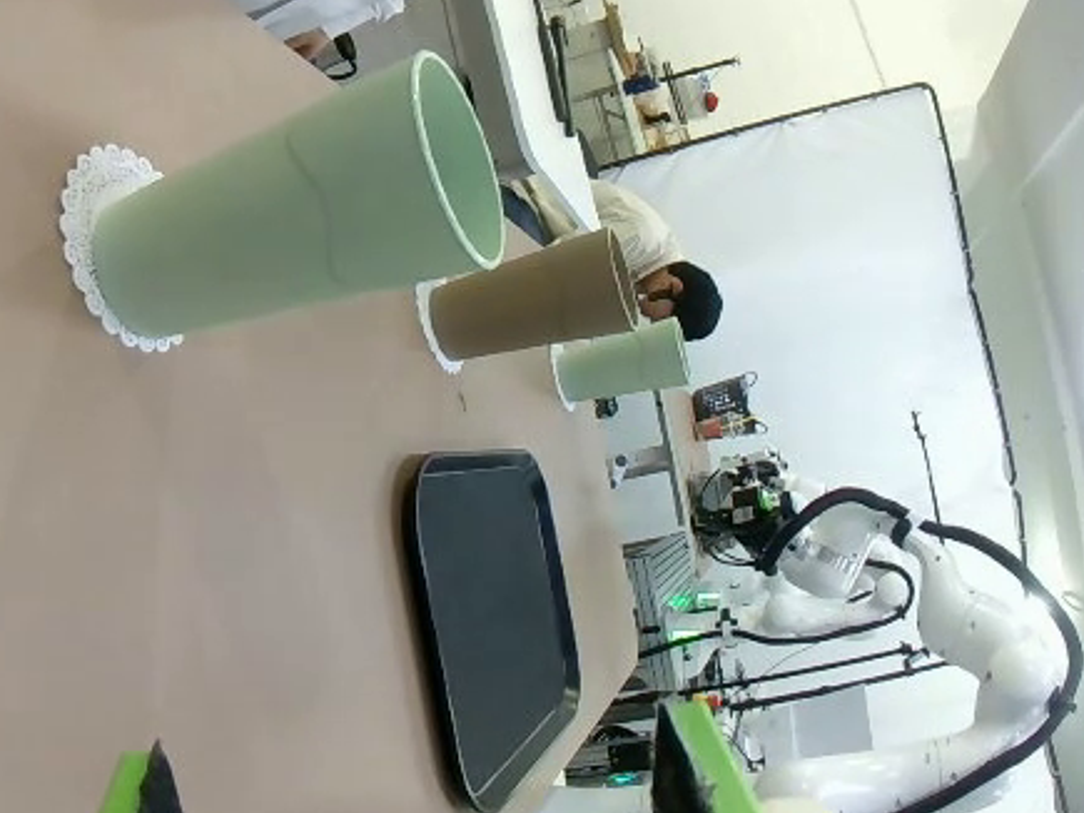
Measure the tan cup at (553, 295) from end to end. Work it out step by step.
True size ≈ 16.5 cm
Endpoints: (431, 326), (630, 276)
Apparent size = √((630 − 431)² + (326 − 276)²) = 205 px
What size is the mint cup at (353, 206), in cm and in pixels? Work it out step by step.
True size ≈ 17.0 cm
Endpoints: (116, 313), (484, 147)
Apparent size = √((484 − 116)² + (313 − 147)²) = 404 px
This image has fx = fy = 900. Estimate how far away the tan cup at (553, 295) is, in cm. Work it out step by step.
Depth = focal length × true size / apparent size = 900 × 16.5 / 205 = 72.4 cm
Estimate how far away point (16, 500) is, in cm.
29.8
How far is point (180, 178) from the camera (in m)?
0.35
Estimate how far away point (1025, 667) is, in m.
0.88
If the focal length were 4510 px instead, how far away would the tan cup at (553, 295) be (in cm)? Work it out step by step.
Depth = focal length × true size / apparent size = 4510 × 16.5 / 205 = 363.0 cm
